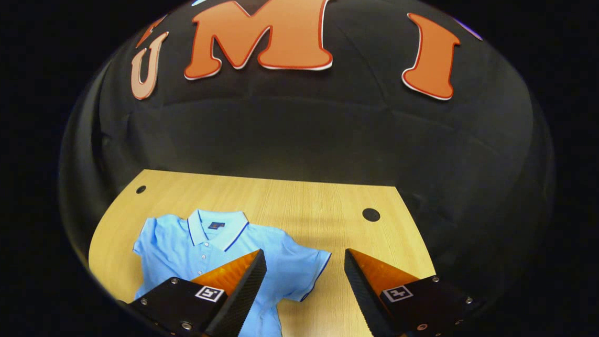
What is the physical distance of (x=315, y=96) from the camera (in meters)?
0.32

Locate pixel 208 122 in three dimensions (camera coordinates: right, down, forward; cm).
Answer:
(-24.0, -14.2, 38.3)

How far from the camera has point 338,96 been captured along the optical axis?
1.041ft

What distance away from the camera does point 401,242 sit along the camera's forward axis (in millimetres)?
313

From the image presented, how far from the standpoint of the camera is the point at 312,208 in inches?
16.48

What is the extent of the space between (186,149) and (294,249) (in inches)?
18.18

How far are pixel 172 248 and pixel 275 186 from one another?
35.1 cm

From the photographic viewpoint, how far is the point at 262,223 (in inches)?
14.56

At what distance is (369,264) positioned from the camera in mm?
101

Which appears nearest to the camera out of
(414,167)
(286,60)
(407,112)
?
(286,60)

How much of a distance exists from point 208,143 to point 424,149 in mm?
611

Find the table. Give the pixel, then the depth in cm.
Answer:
(303, 202), 43.9 cm

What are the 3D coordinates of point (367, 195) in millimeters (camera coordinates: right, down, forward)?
(203, 88, 467)

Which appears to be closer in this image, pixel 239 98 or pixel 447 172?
pixel 239 98

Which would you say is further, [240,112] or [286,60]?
[240,112]

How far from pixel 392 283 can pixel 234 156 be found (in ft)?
1.56

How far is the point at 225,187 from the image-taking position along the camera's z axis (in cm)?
47.1

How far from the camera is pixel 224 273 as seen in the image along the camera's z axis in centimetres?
8.9
